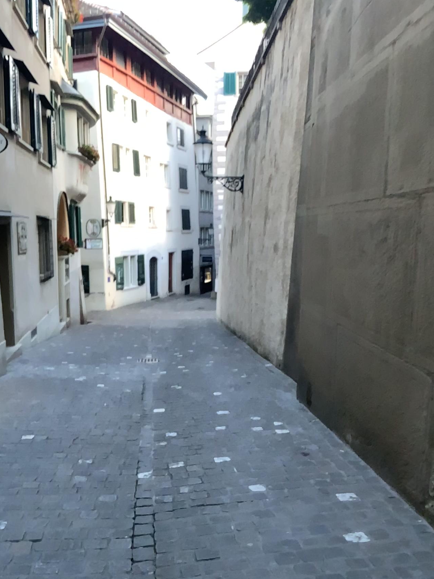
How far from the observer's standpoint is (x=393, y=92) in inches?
124

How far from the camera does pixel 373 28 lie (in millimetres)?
3528

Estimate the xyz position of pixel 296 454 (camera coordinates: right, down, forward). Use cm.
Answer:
(54, 111, 369)

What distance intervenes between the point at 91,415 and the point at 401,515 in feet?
9.16

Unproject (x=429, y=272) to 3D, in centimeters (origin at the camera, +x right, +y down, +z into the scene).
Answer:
(106, -9, 272)

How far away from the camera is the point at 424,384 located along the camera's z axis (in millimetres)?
2735

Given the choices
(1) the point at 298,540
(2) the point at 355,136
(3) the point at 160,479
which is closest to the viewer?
(1) the point at 298,540

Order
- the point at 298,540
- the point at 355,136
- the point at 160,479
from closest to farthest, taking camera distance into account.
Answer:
the point at 298,540 → the point at 160,479 → the point at 355,136

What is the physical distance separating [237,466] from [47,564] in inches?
56.1

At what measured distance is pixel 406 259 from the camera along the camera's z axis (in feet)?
9.76

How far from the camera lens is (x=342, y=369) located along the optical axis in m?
4.02

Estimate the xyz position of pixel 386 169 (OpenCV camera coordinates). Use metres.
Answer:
(1.01, -0.71, 3.26)

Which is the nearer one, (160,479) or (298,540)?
(298,540)

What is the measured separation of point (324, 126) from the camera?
450 cm

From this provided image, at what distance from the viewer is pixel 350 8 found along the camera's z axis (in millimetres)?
4026

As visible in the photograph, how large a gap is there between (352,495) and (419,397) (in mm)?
671

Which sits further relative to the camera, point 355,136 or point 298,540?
point 355,136

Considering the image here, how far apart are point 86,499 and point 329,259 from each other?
98.9 inches

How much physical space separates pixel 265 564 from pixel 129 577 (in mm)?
571

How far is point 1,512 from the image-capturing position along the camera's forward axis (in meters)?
2.80

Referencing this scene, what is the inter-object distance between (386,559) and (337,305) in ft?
6.87

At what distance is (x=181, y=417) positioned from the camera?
4653 mm
